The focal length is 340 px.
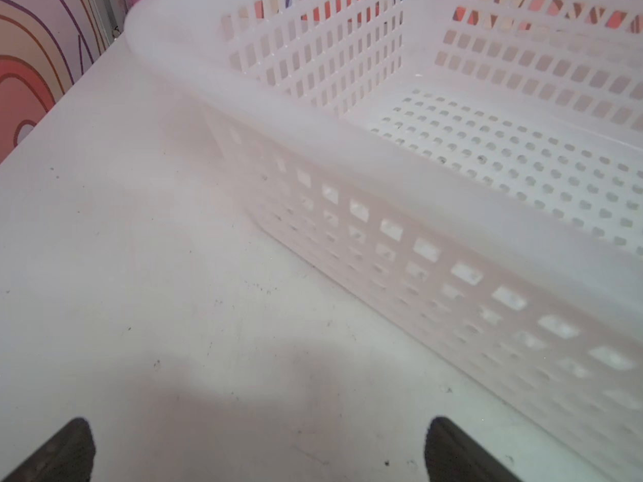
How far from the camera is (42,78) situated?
30.1cm

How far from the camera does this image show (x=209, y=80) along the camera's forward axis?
0.10 meters

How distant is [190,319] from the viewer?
0.16m

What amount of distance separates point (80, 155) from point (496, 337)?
262 mm

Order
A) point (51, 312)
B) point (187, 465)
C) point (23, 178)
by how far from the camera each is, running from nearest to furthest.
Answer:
point (187, 465) < point (51, 312) < point (23, 178)

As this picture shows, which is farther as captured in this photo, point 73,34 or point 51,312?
point 73,34

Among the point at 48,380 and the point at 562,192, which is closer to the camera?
the point at 48,380

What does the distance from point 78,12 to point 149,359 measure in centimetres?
39.5

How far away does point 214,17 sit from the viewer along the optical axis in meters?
0.14

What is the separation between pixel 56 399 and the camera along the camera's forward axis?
12.9 centimetres

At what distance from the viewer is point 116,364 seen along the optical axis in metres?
0.14

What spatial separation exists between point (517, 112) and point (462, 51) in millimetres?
51

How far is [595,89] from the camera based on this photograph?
22.7 centimetres

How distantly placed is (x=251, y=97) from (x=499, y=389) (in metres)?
0.14

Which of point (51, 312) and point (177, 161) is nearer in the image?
point (51, 312)

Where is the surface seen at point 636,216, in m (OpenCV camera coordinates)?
(0.168, -0.012, 0.223)

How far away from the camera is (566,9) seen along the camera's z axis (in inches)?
8.42

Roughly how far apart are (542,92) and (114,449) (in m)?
0.29

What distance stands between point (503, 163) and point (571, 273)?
0.586 ft

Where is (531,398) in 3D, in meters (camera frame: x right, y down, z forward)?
(0.073, 0.053, 0.138)

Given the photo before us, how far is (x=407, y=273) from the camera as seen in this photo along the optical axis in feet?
0.43

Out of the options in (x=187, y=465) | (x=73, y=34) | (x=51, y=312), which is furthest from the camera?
(x=73, y=34)

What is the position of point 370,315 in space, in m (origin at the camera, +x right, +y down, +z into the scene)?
(0.021, 0.033, 0.170)
